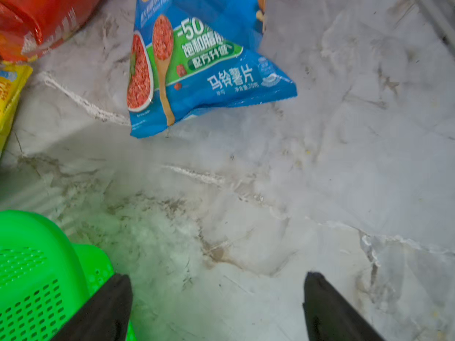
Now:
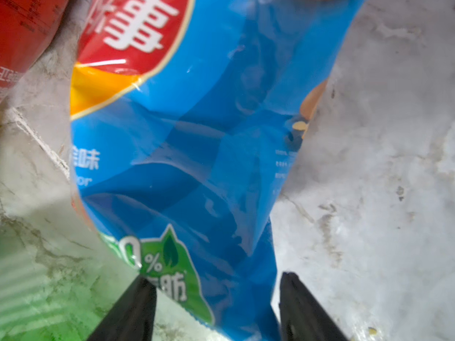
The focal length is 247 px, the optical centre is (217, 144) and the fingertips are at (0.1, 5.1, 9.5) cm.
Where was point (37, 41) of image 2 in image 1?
[88, 5]
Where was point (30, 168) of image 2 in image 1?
[54, 112]
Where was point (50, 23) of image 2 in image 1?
[95, 0]
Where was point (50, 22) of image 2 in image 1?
out of view
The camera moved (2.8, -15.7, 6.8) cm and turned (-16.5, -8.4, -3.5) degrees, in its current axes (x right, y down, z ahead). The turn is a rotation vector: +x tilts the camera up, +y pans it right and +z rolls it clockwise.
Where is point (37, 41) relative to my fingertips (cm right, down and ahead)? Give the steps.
Match in image 1: (88, 5)
Lens distortion: small, but non-square pixels can throw off triangulation
Estimated depth: about 16.6 cm
Right of the camera: about -12.2 cm
Down from the camera: about -6.5 cm
Offset = (right, down, depth) - fingertips = (-12.2, -6.5, 16.6) - (0.1, 5.1, 9.5) = (-12.3, -11.6, 7.1) cm
Between the fingers? no
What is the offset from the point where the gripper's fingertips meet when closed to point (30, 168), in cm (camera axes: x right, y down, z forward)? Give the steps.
Match in image 1: (54, 112)
Lens distortion: small
Without the rotation = (54, 112) rotated by (16.5, 8.4, 3.5) degrees = (95, 31)
Shift in y = 31 - 168 = -137 px
Pixels from centre = 31 - 144 = -113 px
Depth = (focal length * move down - pixels from centre * move ahead) / shift = (247 * (-15.7) - (-113) * 6.8) / (-137) = (-3877.9 - (-768.4)) / (-137) = -3109.5 / (-137) = 22.7 cm
Right of the camera = (x - centre x) * depth / focal length = (30 - 217) * 22.7 / 247 = -17.2 cm
Down from the camera = (y - centre y) * depth / focal length = (168 - 144) * 22.7 / 247 = 2.2 cm
Offset = (right, down, depth) - fingertips = (-17.2, 2.2, 22.7) - (0.1, 5.1, 9.5) = (-17.3, -2.9, 13.2) cm
Between the fingers? no
